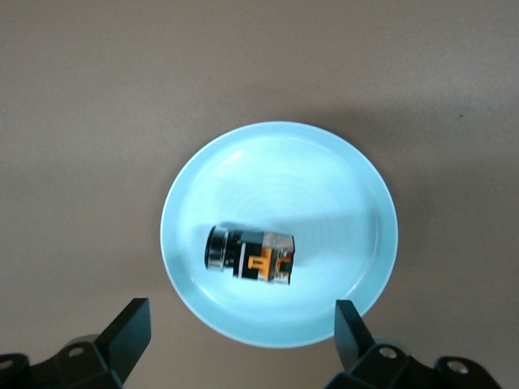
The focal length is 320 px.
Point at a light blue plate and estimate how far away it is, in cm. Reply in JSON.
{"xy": [284, 177], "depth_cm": 24.9}
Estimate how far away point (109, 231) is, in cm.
27.0
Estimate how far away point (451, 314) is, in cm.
27.4
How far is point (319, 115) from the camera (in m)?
0.24
